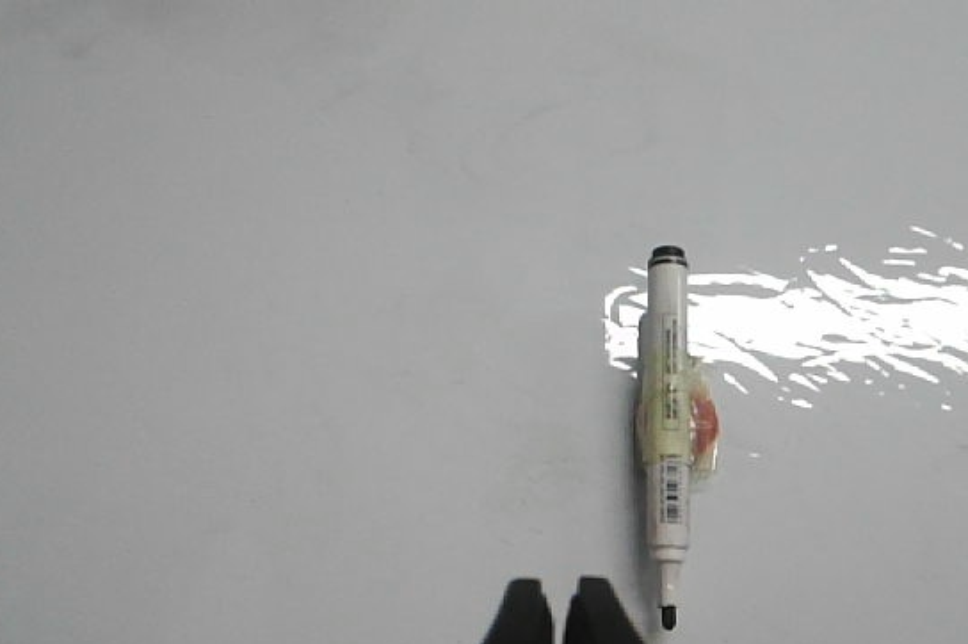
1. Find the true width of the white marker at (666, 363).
around 1.7 cm
